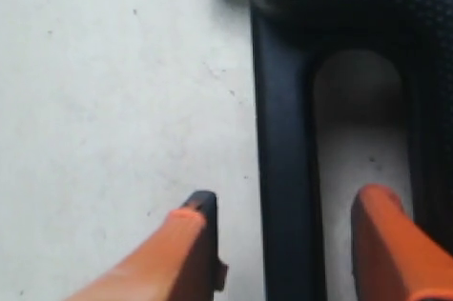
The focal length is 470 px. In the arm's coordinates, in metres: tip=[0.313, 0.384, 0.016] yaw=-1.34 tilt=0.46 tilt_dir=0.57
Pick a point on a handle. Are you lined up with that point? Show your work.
Handle: at (287, 129)
Going straight down, the gripper lands at: (288, 221)
Gap right in the image ~ 0.002 m
Gap up in the image ~ 0.023 m
Image right, in the arm's axes = (cos(yaw), sin(yaw)) = (cos(-1.34), sin(-1.34)) = (0.229, -0.973)
Image up, in the arm's axes = (-sin(yaw), cos(yaw)) = (0.973, 0.229)
Move = gap right * image right + gap up * image up = 0.002 * (0.229, -0.973) + 0.023 * (0.973, 0.229) = (0.023, 0.003) m
Goal = tip + move = (0.313, 0.384) + (0.023, 0.003) = (0.336, 0.387) m
Length of the move = sqrt(0.023**2 + 0.003**2) = 0.023 m
Lined up (within 0.02 m)? 0.023 >= 0.02, so no
